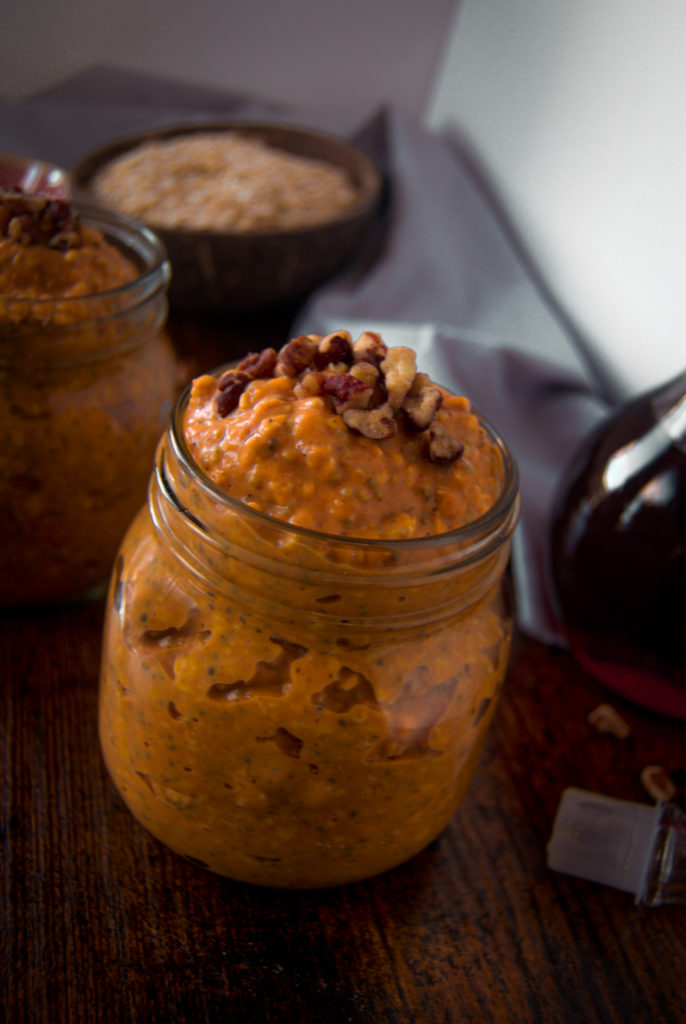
Prompt: For a 4.5 cm opening, is the glass mason jar seen at (296, 679) narrow enough?
Response: no

Prompt: Given the wooden bowl and the glass mason jar seen at (296, 679), return the one closer to the camera. Tell me briefly.
Response: Looks like the glass mason jar.

Prompt: how long is the mason jar rim seen at (359, 542)
Round it. Tell me briefly.
Response: Around 8 cm, longest side.

Prompt: Length of the bowl rim seen at (250, 127) (longest side)? Round it. Tell me briefly.
Response: Around 13 cm long.

